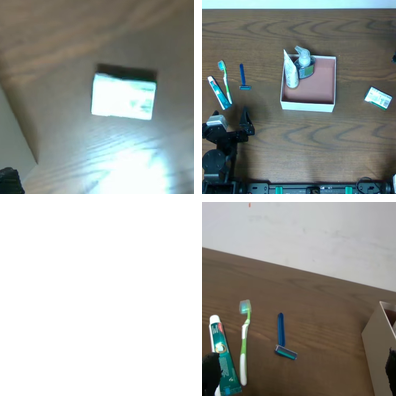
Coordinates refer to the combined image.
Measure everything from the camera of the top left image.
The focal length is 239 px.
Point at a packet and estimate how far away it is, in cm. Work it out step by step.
Pixel: (123, 98)
Edges: (92, 88), (155, 96)
Span in the image = sqrt((155 - 92)^2 + (96 - 88)^2) = 64 px
Actual span: about 8.6 cm
Distance = focal length * actual span / span in the image = 239 * 8.6 / 64 = 32.1 cm
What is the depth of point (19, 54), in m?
0.346
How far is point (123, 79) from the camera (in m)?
0.328
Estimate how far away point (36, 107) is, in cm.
36.3
